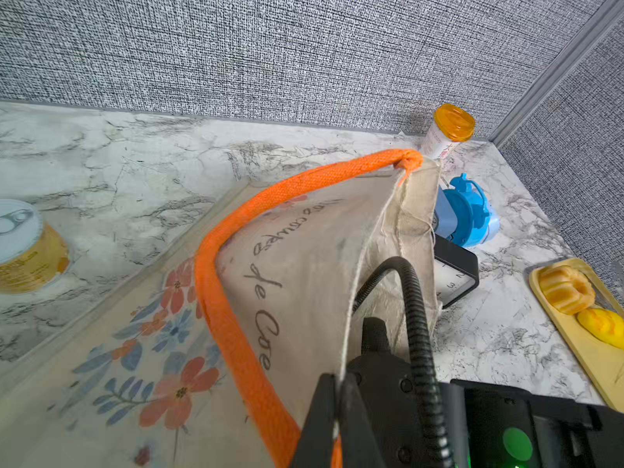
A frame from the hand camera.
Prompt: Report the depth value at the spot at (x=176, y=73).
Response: 474 millimetres

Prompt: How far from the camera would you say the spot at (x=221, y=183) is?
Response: 445 millimetres

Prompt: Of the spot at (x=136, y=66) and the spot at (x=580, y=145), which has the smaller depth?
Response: the spot at (x=136, y=66)

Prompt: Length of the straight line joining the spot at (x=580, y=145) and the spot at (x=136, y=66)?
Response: 965 millimetres

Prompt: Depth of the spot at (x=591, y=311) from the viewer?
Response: 455 millimetres

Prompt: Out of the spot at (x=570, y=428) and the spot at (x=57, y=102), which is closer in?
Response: the spot at (x=570, y=428)

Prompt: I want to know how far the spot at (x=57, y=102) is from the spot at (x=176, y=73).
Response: 191 millimetres

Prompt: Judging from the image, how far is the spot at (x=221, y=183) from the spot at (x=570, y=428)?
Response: 462 millimetres

